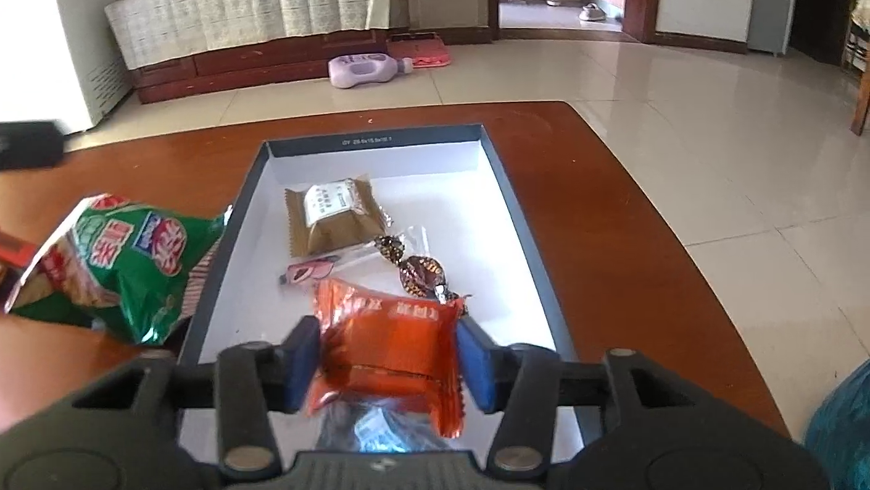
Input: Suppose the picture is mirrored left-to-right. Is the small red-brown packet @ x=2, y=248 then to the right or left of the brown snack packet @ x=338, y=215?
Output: Right.
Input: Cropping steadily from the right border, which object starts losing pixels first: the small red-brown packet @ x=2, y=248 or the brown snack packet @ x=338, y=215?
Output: The brown snack packet.
